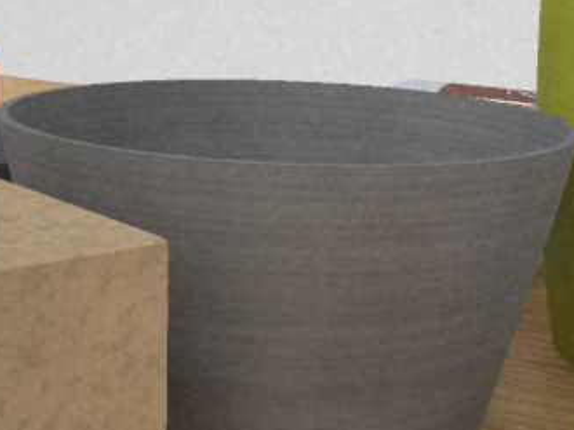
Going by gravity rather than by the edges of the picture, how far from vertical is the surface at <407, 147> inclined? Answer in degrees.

13

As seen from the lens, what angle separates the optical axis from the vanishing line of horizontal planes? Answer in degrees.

13

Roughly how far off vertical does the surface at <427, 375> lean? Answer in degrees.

14

